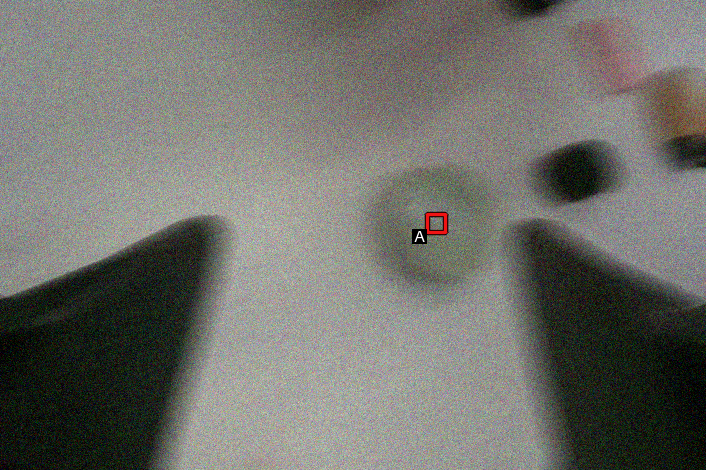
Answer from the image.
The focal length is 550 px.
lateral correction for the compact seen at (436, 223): Right
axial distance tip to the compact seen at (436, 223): 0.11m
